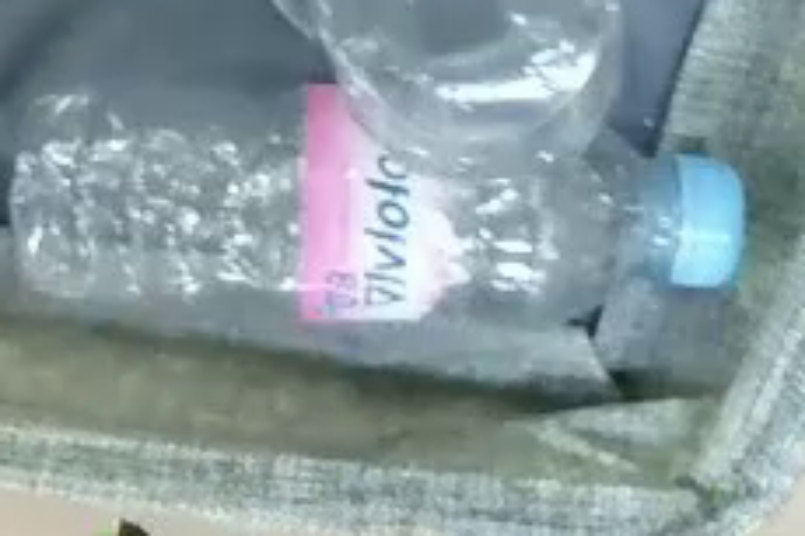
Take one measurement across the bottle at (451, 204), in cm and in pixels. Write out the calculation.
Actual size ≈ 16.9 cm
Edge pixels: (12, 204), (740, 204)
Size in the image = 740 − 12 = 728 px
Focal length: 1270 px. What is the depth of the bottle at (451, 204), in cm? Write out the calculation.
Depth = focal length × actual size / size in the image = 1270 × 16.9 / 728 = 29.5 cm
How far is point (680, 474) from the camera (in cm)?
31.5
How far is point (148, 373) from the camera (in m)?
0.33
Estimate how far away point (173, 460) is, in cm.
29.2
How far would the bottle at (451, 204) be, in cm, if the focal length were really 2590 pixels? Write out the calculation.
Depth = focal length × actual size / size in the image = 2590 × 16.9 / 728 = 60.1 cm
